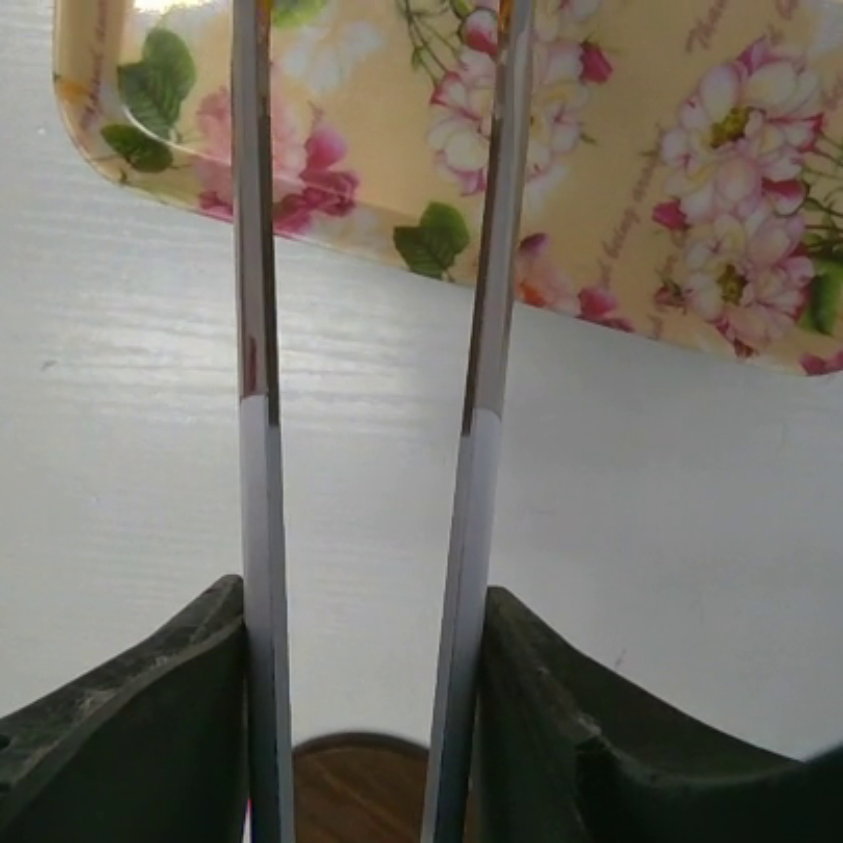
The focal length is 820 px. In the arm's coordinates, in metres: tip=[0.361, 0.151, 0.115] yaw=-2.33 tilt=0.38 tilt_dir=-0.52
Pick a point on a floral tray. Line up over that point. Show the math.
Floral tray: at (714, 188)
Where the gripper would land: (400, 393)
Gap right in the image ≈ 0.077 m
Gap up in the image ≈ 0.058 m
Image right, in the arm's axes = (cos(yaw), sin(yaw)) = (cos(-2.33), sin(-2.33)) = (-0.688, -0.725)
Image up, in the arm's axes = (-sin(yaw), cos(yaw)) = (0.725, -0.688)
Move = gap right × image right + gap up × image up = 0.077 × (-0.688, -0.725) + 0.058 × (0.725, -0.688) = (-0.011, -0.096) m
New position = tip + move = (0.361, 0.151) + (-0.011, -0.096) = (0.350, 0.055) m
Distance to move = √((-0.011)² + (-0.096)²) = 0.097 m
Lined up already (within 0.02 m)? 0.097 ≥ 0.02, so no
